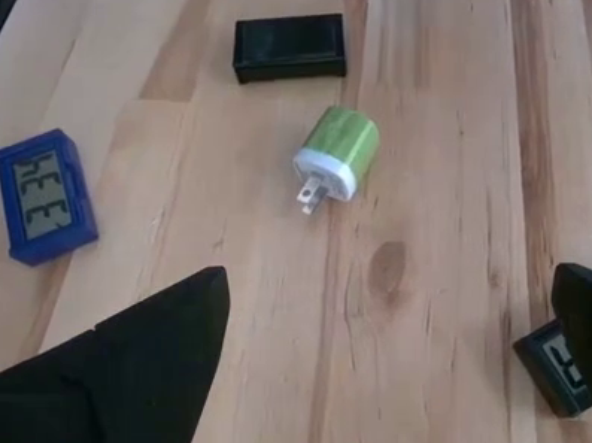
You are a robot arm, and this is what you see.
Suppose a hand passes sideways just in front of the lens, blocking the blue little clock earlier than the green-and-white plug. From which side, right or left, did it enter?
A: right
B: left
B
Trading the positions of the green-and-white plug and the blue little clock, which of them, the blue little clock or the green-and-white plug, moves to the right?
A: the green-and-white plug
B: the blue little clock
B
